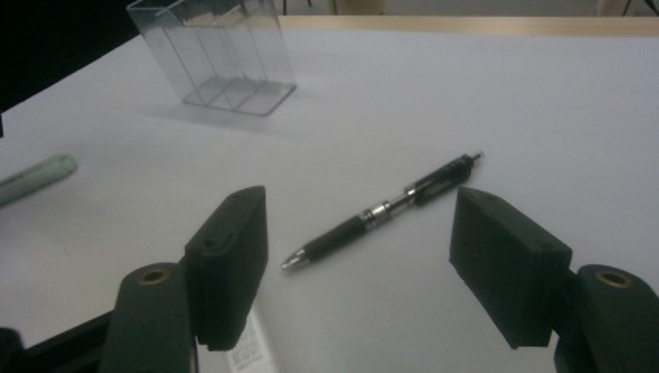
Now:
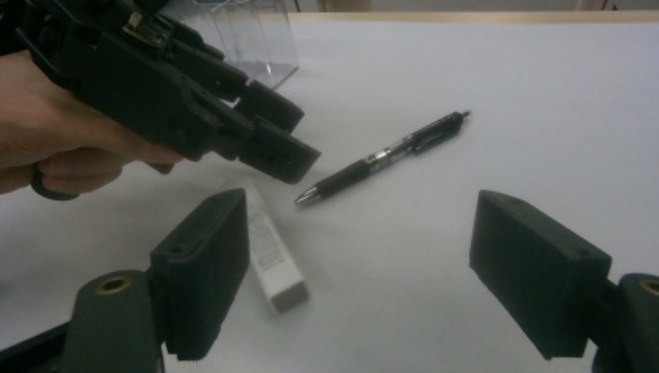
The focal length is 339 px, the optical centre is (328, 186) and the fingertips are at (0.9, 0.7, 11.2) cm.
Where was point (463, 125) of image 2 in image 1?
[474, 169]
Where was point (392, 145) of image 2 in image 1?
[391, 196]
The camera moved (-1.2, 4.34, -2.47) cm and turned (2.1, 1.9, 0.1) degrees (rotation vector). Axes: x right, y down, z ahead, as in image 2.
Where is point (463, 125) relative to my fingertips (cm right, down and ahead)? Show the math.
Same point in image 1: (474, 169)
Lens distortion: small
Corrected for the turn = (474, 169) rotated by (-2.1, -1.9, -0.1) degrees = (461, 181)
Shift in y = 181 - 125 = 56 px
Pixels from centre = 181 - 186 = -5 px
Depth = (focal length · move down - pixels from centre · move ahead) / shift = (339 · 4.34 - (-5) · (-2.47)) / 56 = (1471.26 - 12.35) / 56 = 1458.91 / 56 = 26.1 cm
Right of the camera = (x - centre x) · depth / focal length = (463 - 328) · 26.1 / 339 = 10.4 cm
Down from the camera = (y - centre y) · depth / focal length = (125 - 186) · 26.1 / 339 = -4.7 cm
Offset = (right, down, depth) - fingertips = (10.4, -4.7, 26.1) - (0.9, 0.7, 11.2) = (9.5, -5.4, 14.9) cm
Would closing now pinch that exact spot? no
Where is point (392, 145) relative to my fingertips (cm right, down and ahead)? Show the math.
Same point in image 1: (391, 196)
Lens distortion: small
Corrected for the turn = (391, 196) rotated by (-2.1, -1.9, -0.1) degrees = (380, 208)
Shift in y = 208 - 145 = 63 px
Pixels from centre = 208 - 186 = 22 px
Depth = (focal length · move down - pixels from centre · move ahead) / shift = (339 · 4.34 - 22 · (-2.47)) / 63 = (1471.26 - (-54.34)) / 63 = 1525.6 / 63 = 24.2 cm
Right of the camera = (x - centre x) · depth / focal length = (392 - 328) · 24.2 / 339 = 4.6 cm
Down from the camera = (y - centre y) · depth / focal length = (145 - 186) · 24.2 / 339 = -2.9 cm
Offset = (right, down, depth) - fingertips = (4.6, -2.9, 24.2) - (0.9, 0.7, 11.2) = (3.7, -3.6, 13.0) cm
Would closing now pinch that exact spot? no
